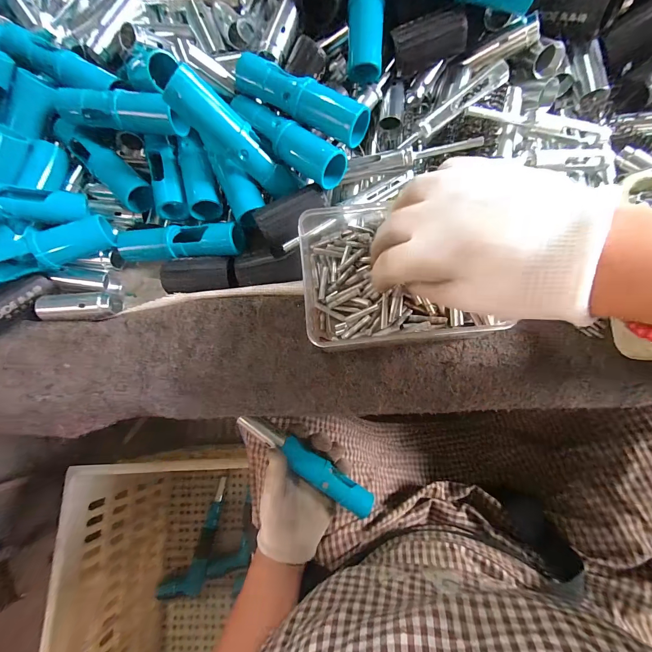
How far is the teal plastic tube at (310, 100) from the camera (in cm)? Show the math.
Endpoints: (235, 65), (367, 131)
Real span ≈ 12.0 cm
Span in the image = √((367 - 235)² + (131 - 65)²) = 148 px
Focal length ≈ 320 px
Distance from the camera = focal length · real span / span in the image = 320 · 12.0 / 148 = 25.9 cm
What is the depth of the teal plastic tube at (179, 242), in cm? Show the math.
Endpoints: (115, 247), (243, 237)
Real span ≈ 12.0 cm
Span in the image = √((243 - 115)² + (247 - 237)²) = 128 px
Distance from the camera = focal length · real span / span in the image = 320 · 12.0 / 128 = 30.0 cm
